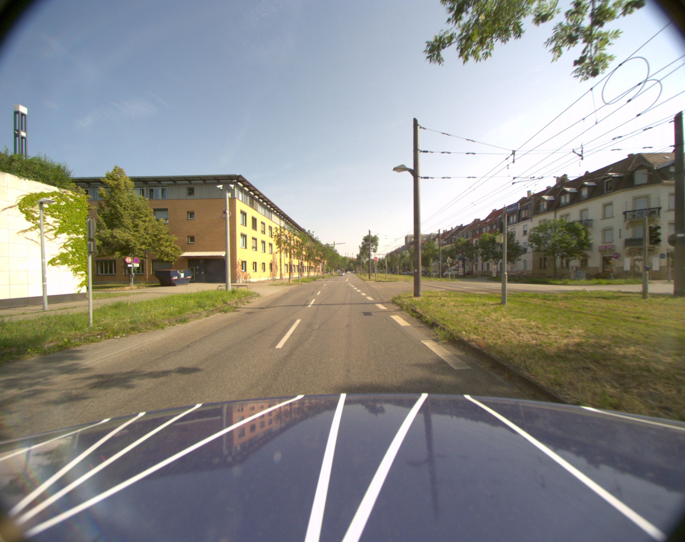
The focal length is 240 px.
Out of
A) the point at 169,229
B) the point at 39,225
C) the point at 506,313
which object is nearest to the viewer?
the point at 506,313

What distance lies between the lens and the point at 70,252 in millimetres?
12672

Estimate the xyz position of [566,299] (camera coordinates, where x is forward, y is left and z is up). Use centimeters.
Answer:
(1222, -1130, -130)

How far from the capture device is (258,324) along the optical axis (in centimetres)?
807

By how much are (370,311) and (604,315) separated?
781 cm

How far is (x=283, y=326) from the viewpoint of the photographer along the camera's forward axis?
7674 mm

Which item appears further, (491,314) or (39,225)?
(39,225)

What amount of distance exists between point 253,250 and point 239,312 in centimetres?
2694

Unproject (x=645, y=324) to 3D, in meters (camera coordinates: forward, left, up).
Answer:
(6.44, -8.08, -1.35)

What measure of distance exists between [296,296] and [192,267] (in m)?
22.1

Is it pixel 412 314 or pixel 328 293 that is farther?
pixel 328 293

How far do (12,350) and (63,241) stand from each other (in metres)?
11.2

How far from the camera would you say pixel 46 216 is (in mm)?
11617

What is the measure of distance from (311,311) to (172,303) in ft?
22.1

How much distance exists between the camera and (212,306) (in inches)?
415

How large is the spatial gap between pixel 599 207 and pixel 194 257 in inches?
2225

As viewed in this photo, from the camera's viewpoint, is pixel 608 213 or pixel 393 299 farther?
pixel 608 213

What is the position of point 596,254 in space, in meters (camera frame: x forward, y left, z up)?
(34.78, -36.50, 2.68)

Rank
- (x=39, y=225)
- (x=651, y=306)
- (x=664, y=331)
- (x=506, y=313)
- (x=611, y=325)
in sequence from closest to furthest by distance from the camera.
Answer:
(x=664, y=331)
(x=611, y=325)
(x=506, y=313)
(x=651, y=306)
(x=39, y=225)

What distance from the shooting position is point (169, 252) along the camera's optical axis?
26727 millimetres

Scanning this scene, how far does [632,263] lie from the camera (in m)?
30.9

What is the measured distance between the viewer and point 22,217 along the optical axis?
10839 millimetres

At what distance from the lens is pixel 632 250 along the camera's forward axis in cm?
3078
